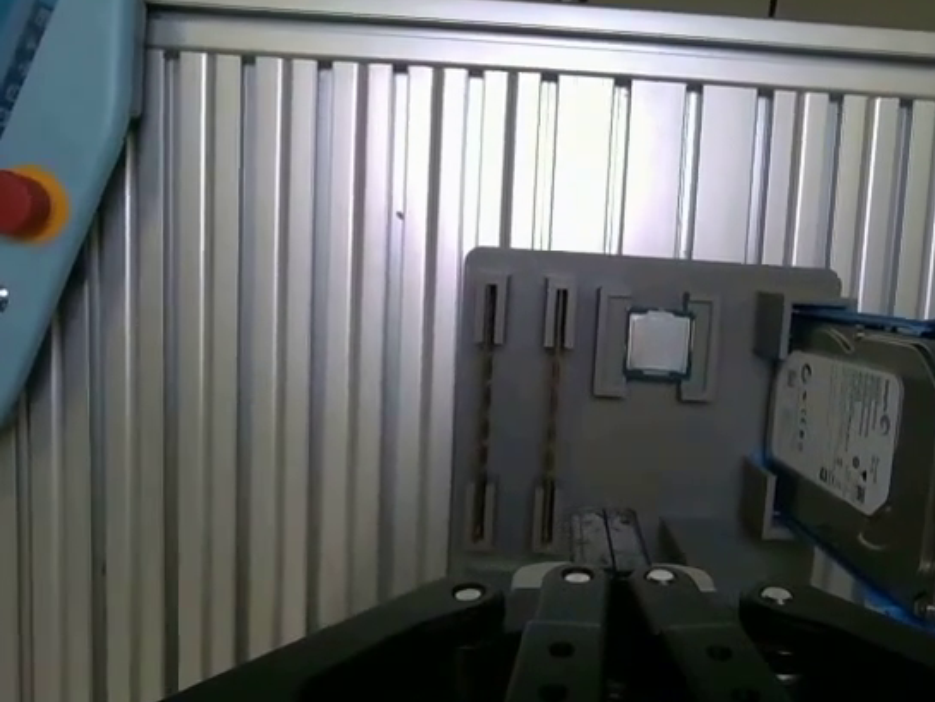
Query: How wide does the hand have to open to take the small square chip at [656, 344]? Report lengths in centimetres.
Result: 3 centimetres
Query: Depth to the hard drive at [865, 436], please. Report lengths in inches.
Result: 11 inches
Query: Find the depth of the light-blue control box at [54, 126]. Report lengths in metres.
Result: 0.32 metres
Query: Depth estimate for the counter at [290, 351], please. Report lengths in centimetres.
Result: 37 centimetres
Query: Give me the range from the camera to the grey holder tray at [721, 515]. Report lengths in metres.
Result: 0.38 metres
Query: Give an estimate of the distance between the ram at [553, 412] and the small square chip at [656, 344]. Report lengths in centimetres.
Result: 7 centimetres
